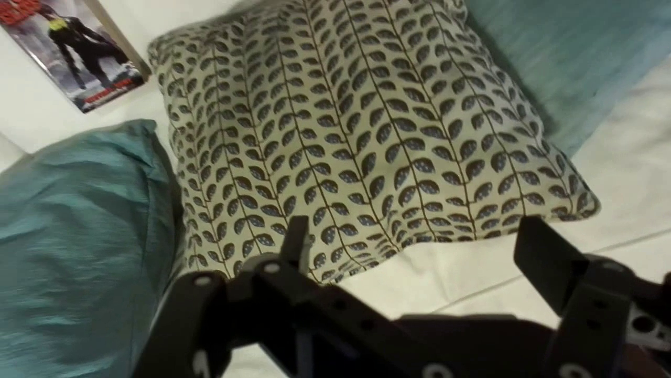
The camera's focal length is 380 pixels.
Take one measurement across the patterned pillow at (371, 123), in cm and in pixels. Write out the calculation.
Real size ≈ 38.0 cm
Endpoints: (178, 173), (517, 86)
Size in pixels = √((517 - 178)² + (173 - 86)²) = 350 px
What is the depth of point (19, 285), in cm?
45.0
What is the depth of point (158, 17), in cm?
52.3
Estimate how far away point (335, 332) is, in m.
0.084
